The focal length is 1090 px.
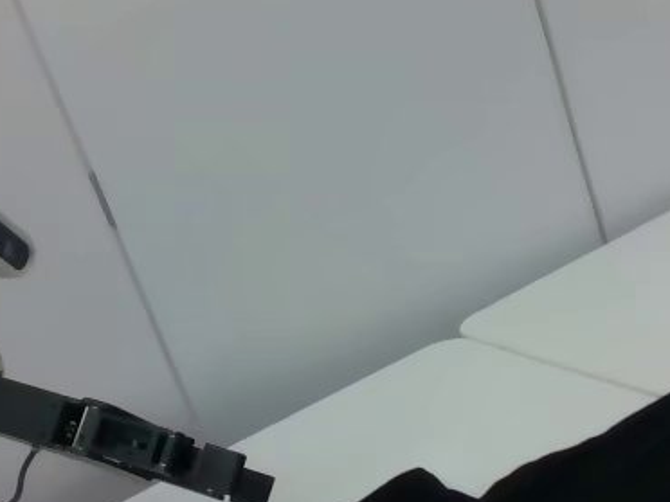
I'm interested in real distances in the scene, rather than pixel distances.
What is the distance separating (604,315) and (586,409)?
14.9cm

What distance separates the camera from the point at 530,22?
94.9 cm

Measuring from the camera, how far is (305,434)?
0.815 metres

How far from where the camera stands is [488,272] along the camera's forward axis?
0.983 metres

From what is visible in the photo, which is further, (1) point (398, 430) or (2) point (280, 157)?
(2) point (280, 157)

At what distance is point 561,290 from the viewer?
0.908 meters

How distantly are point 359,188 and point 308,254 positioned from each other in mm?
71

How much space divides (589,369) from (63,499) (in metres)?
0.430

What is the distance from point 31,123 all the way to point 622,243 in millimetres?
509

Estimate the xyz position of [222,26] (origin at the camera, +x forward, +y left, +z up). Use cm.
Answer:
(86.5, 8.9, 17.7)

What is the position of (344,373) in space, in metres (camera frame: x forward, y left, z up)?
(0.955, -0.009, -0.108)

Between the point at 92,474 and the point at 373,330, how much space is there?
269mm

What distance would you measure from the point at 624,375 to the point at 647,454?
0.110m

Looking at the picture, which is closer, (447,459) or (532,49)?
(447,459)

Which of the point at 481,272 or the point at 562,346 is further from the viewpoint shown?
the point at 481,272

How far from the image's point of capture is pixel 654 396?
26.70 inches

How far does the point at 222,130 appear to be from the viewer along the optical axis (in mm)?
882

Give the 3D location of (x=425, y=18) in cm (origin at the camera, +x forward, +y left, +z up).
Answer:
(91.8, -7.5, 19.3)

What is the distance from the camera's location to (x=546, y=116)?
0.972 metres

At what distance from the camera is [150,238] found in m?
0.880

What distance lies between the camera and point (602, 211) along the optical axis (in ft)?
3.313
